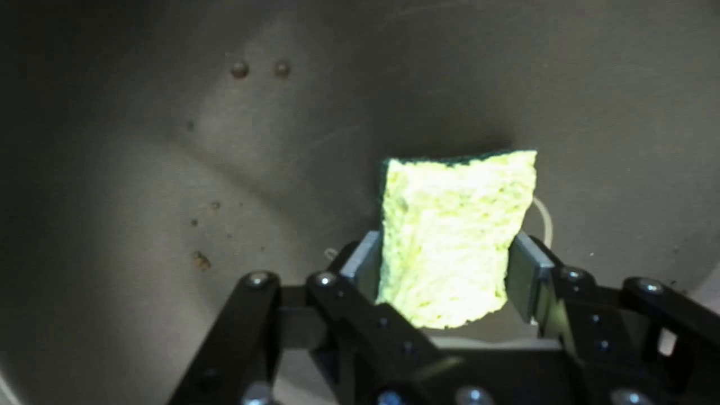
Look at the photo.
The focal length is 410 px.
the yellow-green sponge width, estimated: 4.6cm
